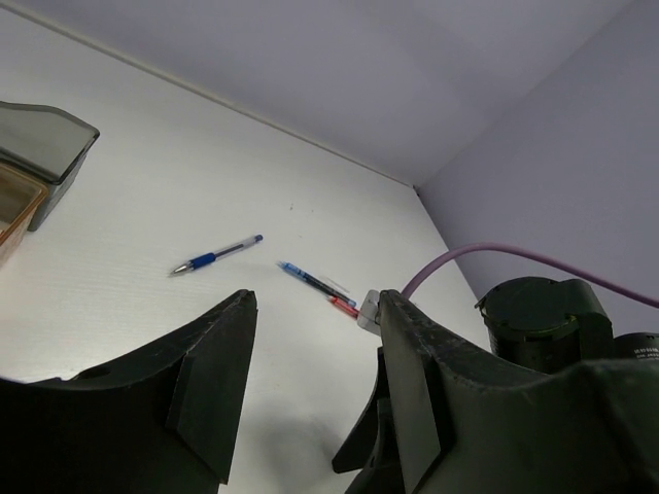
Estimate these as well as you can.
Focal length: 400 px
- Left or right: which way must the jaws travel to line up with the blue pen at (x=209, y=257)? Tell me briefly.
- My answer: left.
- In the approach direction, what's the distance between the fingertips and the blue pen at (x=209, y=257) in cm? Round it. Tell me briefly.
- 17 centimeters or so.
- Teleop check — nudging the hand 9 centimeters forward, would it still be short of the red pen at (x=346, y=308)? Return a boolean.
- true
